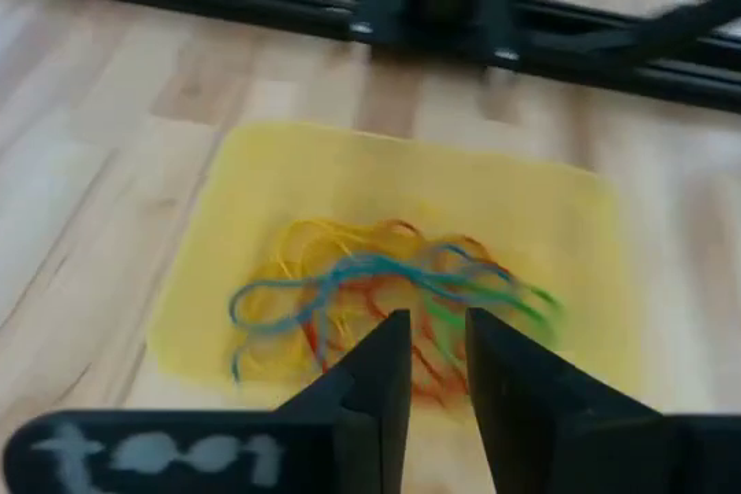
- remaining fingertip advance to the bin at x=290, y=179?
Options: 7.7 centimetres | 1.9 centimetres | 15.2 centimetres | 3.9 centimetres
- 15.2 centimetres
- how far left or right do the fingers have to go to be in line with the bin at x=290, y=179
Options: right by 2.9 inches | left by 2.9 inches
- left by 2.9 inches
